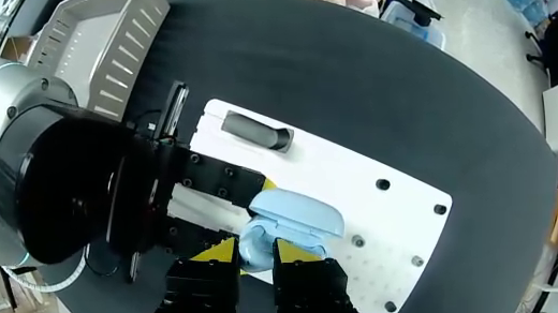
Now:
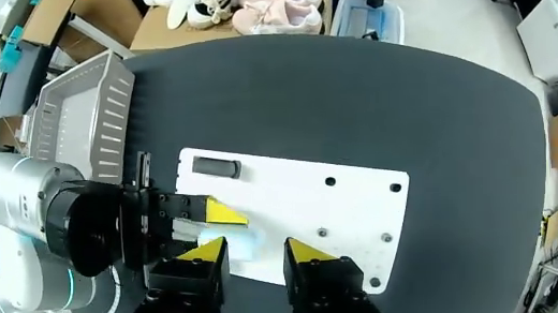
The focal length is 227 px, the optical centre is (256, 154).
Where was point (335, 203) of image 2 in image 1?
[380, 209]
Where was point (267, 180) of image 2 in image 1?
[315, 164]
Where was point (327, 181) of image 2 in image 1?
[380, 183]
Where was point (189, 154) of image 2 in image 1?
[220, 107]
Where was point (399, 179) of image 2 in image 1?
[446, 201]
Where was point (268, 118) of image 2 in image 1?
[327, 92]
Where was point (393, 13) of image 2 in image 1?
[435, 36]
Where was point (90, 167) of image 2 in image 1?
[88, 94]
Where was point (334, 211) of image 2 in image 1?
[377, 219]
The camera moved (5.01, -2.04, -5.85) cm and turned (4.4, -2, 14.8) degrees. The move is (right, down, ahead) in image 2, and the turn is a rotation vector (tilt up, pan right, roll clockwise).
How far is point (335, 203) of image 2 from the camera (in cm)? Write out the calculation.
Match in image 1: (380, 209)
Lens distortion: too large to triangulate
Depth ≈ 24.5 cm
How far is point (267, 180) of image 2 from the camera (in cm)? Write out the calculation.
Match in image 1: (315, 164)
Lens distortion: small
With the camera's turn undone = (315, 164) rotated by (-4.4, 2, -14.8) degrees = (327, 165)
Disparity in x = 327 - 267 = 60 px
Pixels from centre = 327 - 256 = 71 px
Depth = (focal length × move right - pixels from centre × move ahead) / disparity = (227 × 5.01 - 71 × (-5.85)) / 60 = (1137.27 - (-415.35)) / 60 = 1552.62 / 60 = 25.9 cm
